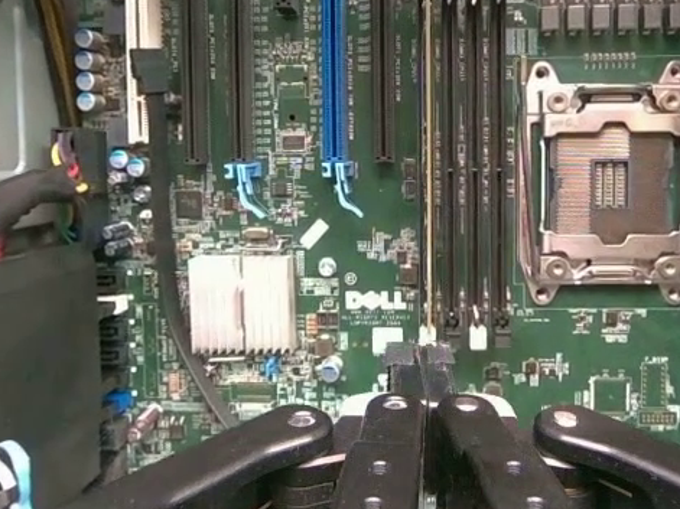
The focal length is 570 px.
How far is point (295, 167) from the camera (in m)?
0.249
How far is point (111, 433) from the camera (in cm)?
24.6
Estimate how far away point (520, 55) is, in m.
0.241
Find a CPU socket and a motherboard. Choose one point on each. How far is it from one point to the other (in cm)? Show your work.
CPU socket: pixel (611, 153), depth ≈ 23.9 cm
Motherboard: pixel (456, 130), depth ≈ 24.2 cm
Gap across the image ≈ 6.6 cm
Depth gap = 24.2 - 23.9 = 0.3 cm
Distance = √(gap across the image² + depth gap²) = √(6.6² + 0.3²) = 6.6 cm
